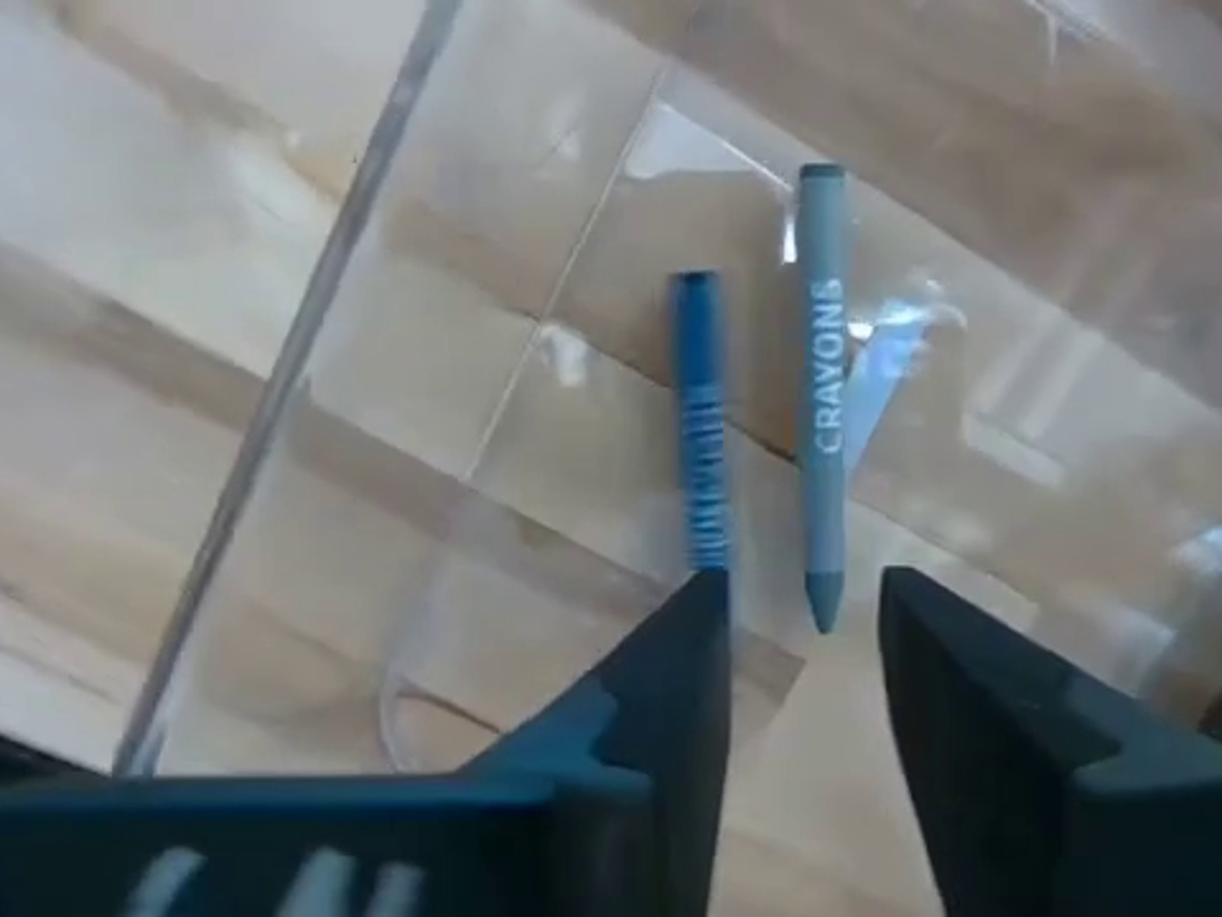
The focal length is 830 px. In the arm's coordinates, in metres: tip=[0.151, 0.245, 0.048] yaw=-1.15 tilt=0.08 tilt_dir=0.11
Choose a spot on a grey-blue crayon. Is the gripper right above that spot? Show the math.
Grey-blue crayon: at (818, 383)
Spot straight below the gripper: (784, 470)
Error right in the image ≈ 0.006 m
Error up in the image ≈ 0.019 m
Image right, in the arm's axes = (cos(yaw), sin(yaw)) = (cos(-1.15), sin(-1.15)) = (0.408, -0.913)
Image up, in the arm's axes = (-sin(yaw), cos(yaw)) = (0.913, 0.408)
Move = error right × image right + error up × image up = 0.006 × (0.408, -0.913) + 0.019 × (0.913, 0.408) = (0.020, 0.002) m
New position = tip + move = (0.151, 0.245) + (0.020, 0.002) = (0.171, 0.247) m
Distance to move = √(0.020² + 0.002²) = 0.02010 m
Lined up (within 0.02 m)? 0.02010 ≥ 0.02, so no
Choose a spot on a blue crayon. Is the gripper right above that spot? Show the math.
Blue crayon: at (703, 419)
Spot straight below the gripper: (784, 470)
Error right in the image ≈ -0.015 m
Error up in the image ≈ 0.012 m
Image right, in the arm's axes = (cos(yaw), sin(yaw)) = (cos(-1.15), sin(-1.15)) = (0.408, -0.913)
Image up, in the arm's axes = (-sin(yaw), cos(yaw)) = (0.913, 0.408)
Move = error right × image right + error up × image up = -0.015 × (0.408, -0.913) + 0.012 × (0.913, 0.408) = (0.005, 0.019) m
New position = tip + move = (0.151, 0.245) + (0.005, 0.019) = (0.156, 0.264) m
Distance to move = √(0.005² + 0.019²) = 0.01965 m
Lined up (within 0.02 m)? 0.01965 < 0.02, so yes
